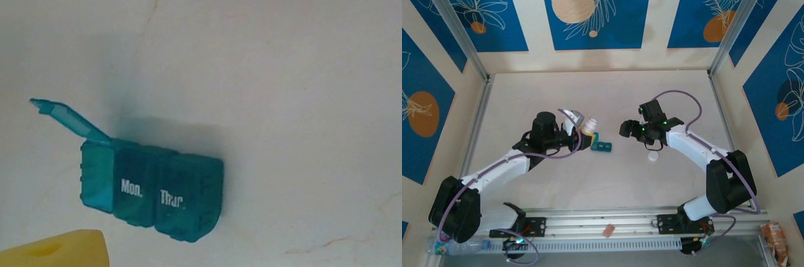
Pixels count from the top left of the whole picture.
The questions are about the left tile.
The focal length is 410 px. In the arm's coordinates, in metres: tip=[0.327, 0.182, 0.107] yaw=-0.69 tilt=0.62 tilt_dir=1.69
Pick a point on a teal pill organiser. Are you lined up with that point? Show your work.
Teal pill organiser: at (151, 189)
Spot straight below the gripper: (365, 173)
Error right in the image ~ -0.103 m
Error up in the image ~ -0.015 m
Image right, in the arm's axes = (cos(yaw), sin(yaw)) = (cos(-0.69), sin(-0.69)) = (0.771, -0.637)
Image up, in the arm's axes = (-sin(yaw), cos(yaw)) = (0.637, 0.771)
Move = error right * image right + error up * image up = -0.103 * (0.771, -0.637) + (-0.015) * (0.637, 0.771) = (-0.089, 0.054) m
Goal = tip + move = (0.327, 0.182) + (-0.089, 0.054) = (0.238, 0.236) m
Length of the move = sqrt((-0.089)**2 + 0.054**2) = 0.104 m
Lined up (within 0.02 m)? 0.104 >= 0.02, so no
